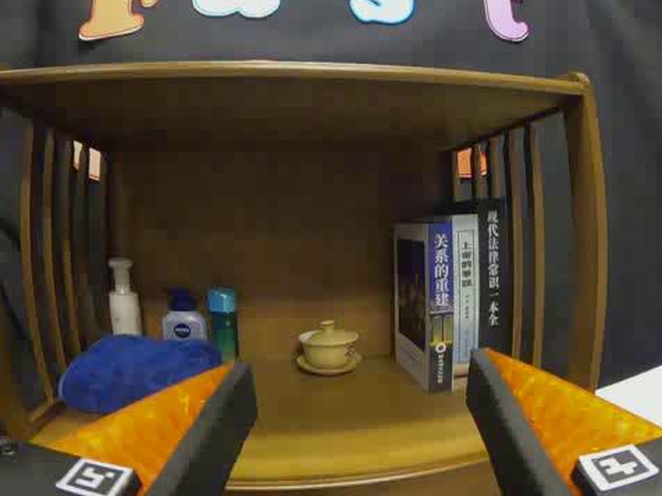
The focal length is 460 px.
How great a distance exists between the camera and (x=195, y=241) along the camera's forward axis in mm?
712

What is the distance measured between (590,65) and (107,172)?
5.036 ft

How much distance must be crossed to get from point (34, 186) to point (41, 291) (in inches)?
5.30

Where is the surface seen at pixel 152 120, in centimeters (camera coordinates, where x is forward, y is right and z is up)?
(48.0, -21.0, 16.2)

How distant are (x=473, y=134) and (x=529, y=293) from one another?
0.893ft

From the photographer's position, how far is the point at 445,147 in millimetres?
722

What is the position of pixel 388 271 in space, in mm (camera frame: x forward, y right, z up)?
(765, 96, -47)

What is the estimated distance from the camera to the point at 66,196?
51.2 centimetres

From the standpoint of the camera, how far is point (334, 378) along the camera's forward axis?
65.9 centimetres

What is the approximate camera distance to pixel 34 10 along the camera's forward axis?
3.046 ft

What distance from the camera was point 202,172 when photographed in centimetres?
70.6

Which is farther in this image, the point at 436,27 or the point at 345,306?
the point at 436,27

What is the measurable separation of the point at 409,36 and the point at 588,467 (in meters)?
1.285

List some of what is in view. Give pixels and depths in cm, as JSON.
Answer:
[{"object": "wooden cabinet", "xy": [276, 79], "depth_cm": 36.2}, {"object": "saucer", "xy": [349, 366], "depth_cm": 66.4}, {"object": "blue cloth", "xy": [134, 368], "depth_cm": 51.4}, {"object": "white pump bottle", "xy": [125, 299], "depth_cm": 64.9}]

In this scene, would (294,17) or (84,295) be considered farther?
(294,17)

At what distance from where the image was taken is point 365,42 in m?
1.092

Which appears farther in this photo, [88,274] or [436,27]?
[436,27]

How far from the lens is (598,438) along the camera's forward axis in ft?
0.285
